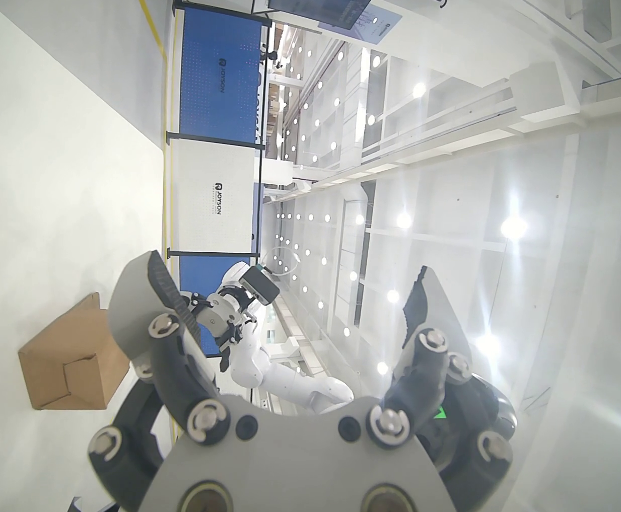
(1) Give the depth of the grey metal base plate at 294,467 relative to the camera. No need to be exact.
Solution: Depth: 5 centimetres.
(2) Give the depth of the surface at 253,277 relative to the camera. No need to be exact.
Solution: Depth: 40 centimetres.
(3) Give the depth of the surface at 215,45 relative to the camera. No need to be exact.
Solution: Depth: 274 centimetres.
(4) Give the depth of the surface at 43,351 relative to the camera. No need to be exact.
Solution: Depth: 22 centimetres.
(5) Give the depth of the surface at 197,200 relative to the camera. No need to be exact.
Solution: Depth: 296 centimetres.
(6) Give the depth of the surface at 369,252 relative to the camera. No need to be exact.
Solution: Depth: 587 centimetres.
